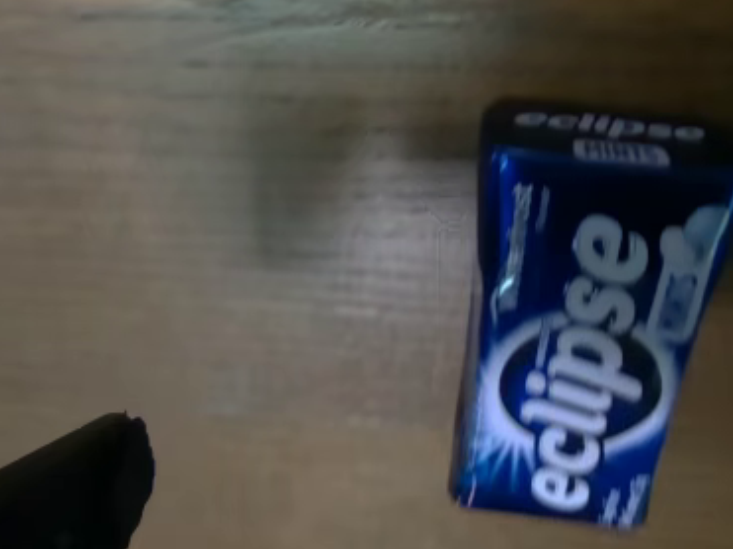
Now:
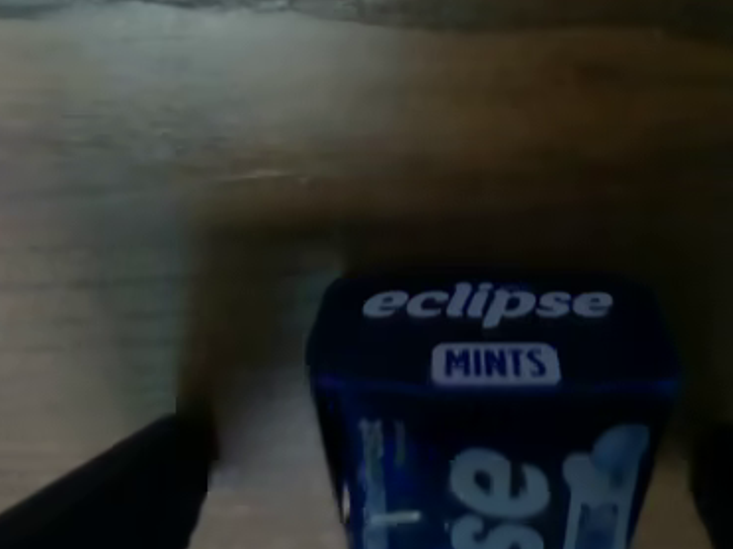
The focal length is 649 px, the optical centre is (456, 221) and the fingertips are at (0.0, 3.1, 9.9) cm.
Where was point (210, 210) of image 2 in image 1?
[396, 44]
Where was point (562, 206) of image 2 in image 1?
[672, 67]
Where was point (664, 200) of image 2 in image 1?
out of view
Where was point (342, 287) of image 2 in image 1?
[497, 104]
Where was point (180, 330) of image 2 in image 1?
[353, 146]
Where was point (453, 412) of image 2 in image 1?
[586, 182]
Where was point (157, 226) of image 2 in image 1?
[351, 54]
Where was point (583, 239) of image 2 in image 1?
[685, 98]
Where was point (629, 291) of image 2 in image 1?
[717, 128]
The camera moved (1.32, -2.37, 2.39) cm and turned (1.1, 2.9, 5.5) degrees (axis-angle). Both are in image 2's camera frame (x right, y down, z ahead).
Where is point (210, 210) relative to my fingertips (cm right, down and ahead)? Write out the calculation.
Match in image 1: (396, 44)
Lens distortion: small
Without the rotation = (396, 44) rotated by (-1.1, -2.9, -5.5) degrees = (347, 64)
Disparity in y = 64 − 210 = -146 px
Pixels from centre = 64 − 221 = -157 px
Depth = (focal length × move down − pixels from centre × move ahead) / disparity = (649 × (-2.37) − (-157) × 2.39) / (-146) = (-1538.13 − (-375.23)) / (-146) = -1162.9 / (-146) = 8.0 cm
Right of the camera = (x − centre x) × depth / focal length = (210 − 456) × 8.0 / 649 = -3.0 cm
Down from the camera = (y − centre y) × depth / focal length = (210 − 221) × 8.0 / 649 = -0.1 cm
Offset = (right, down, depth) − fingertips = (-3.0, -0.1, 8.0) − (0.0, 3.1, 9.9) = (-3.0, -3.2, -1.9) cm
If I closed now, would that point be between the fingertips? no
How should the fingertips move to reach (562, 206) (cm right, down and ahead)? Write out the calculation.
Match in image 1: (672, 67)
Lens distortion: small
Without the rotation = (672, 67) rotated by (-1.1, -2.9, -5.5) degrees = (620, 64)
Disparity in y = 64 − 206 = -142 px
Pixels from centre = 64 − 221 = -157 px
Depth = (focal length × move down − pixels from centre × move ahead) / disparity = (649 × (-2.37) − (-157) × 2.39) / (-142) = (-1538.13 − (-375.23)) / (-142) = -1162.9 / (-142) = 8.2 cm
Right of the camera = (x − centre x) × depth / focal length = (562 − 456) × 8.2 / 649 = 1.3 cm
Down from the camera = (y − centre y) × depth / focal length = (206 − 221) × 8.2 / 649 = -0.2 cm
Offset = (right, down, depth) − fingertips = (1.3, -0.2, 8.2) − (0.0, 3.1, 9.9) = (1.3, -3.3, -1.7) cm
If I closed now, would that point be between the fingertips? no
